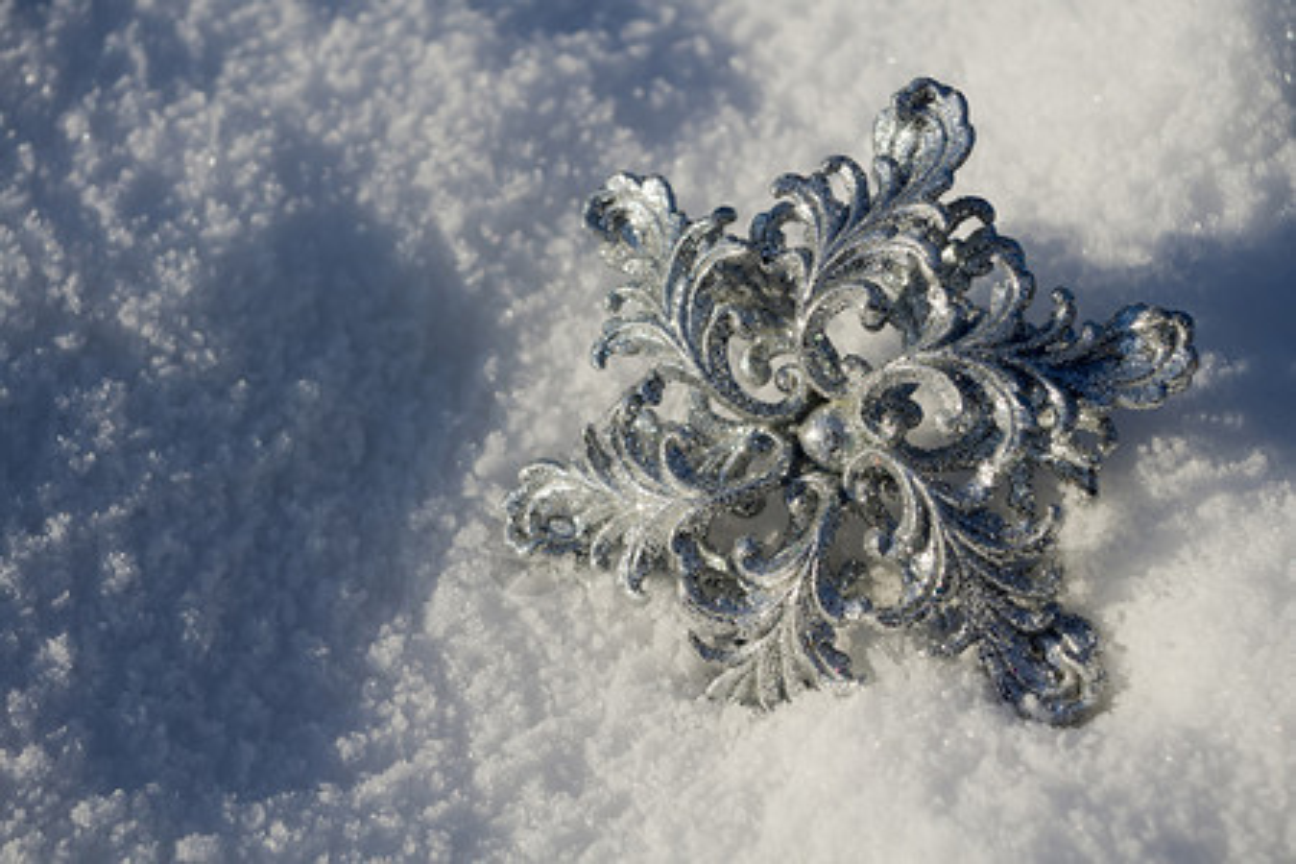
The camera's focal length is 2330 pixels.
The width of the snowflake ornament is 103 millimeters.
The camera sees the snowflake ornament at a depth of 390 millimeters.
